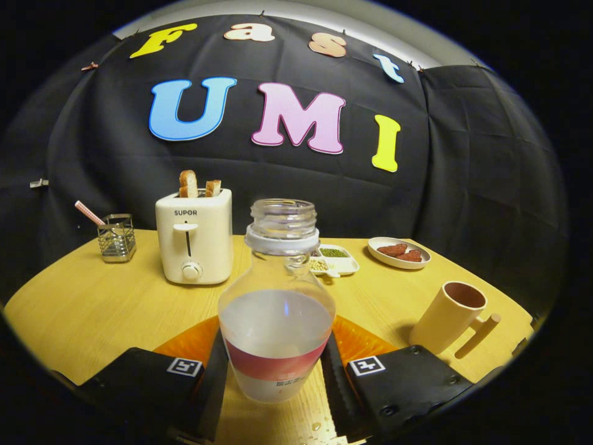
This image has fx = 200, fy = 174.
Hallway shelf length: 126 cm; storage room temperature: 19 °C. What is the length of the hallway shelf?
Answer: The hallway shelf is 126 cm long.
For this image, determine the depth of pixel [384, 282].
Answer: Approximately 40.0 cm.
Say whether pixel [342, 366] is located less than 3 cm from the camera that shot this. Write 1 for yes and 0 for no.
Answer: 0
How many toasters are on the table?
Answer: There is one toaster on the table.
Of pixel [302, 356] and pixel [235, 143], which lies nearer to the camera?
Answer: I'd say pixel [302, 356].
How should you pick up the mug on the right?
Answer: Grip it by its handle and keep it upright so that anything inside doesn't spill.
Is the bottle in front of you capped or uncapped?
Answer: The bottle is uncapped.
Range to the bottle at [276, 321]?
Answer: I'd estimate 8.0 cm.
